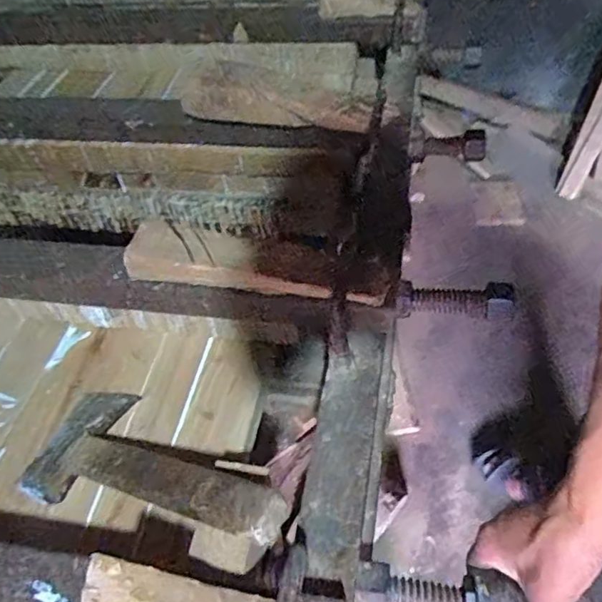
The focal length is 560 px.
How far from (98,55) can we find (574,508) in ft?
3.367

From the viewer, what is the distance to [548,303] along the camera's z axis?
1.541 m

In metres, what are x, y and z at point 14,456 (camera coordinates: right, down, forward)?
(-0.283, 0.153, 0.556)

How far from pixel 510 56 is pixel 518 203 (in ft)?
1.499

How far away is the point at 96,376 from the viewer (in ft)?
2.047

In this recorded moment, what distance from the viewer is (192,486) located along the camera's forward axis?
41.9 centimetres

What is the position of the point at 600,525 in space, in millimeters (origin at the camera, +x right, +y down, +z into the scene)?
(205, 154, 384)

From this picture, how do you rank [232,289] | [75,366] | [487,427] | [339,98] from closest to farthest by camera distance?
[232,289] < [75,366] < [339,98] < [487,427]

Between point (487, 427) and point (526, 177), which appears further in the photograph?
point (526, 177)

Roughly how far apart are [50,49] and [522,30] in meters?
1.370

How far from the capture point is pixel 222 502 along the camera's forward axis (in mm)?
394

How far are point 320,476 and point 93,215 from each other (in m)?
0.645

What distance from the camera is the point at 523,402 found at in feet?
4.547

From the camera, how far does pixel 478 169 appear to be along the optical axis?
1.817 metres

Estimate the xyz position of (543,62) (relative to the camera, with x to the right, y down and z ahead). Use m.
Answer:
(0.776, -0.762, 1.803)

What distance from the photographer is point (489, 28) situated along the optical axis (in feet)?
5.378

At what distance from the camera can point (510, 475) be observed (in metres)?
1.194

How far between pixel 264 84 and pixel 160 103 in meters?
0.155

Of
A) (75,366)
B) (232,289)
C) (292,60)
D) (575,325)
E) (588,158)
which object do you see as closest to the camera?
(232,289)

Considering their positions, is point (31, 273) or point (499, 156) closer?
point (31, 273)

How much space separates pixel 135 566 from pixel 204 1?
1.093m

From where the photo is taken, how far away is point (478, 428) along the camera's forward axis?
4.452 feet
